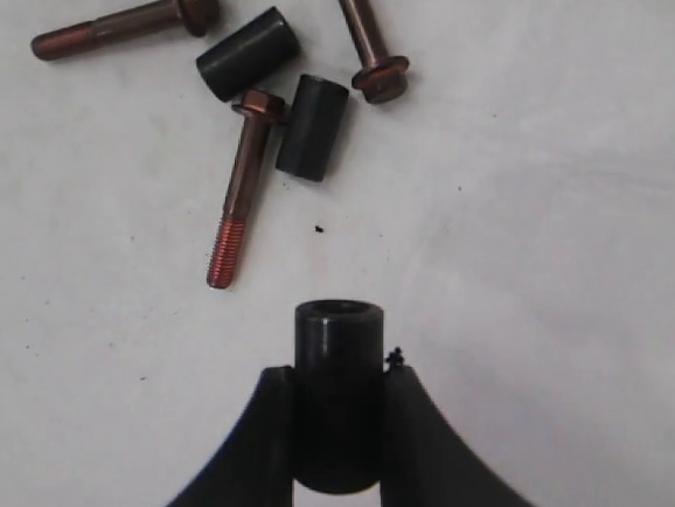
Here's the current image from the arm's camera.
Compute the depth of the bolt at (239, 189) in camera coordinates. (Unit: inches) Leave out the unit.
8.3

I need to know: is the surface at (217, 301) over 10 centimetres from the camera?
Yes.

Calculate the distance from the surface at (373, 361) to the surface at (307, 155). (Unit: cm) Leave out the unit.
10.6

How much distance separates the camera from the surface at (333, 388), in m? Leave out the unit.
0.105

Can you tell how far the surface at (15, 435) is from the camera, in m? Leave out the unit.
0.247

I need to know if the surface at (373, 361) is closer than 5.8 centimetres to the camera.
No.

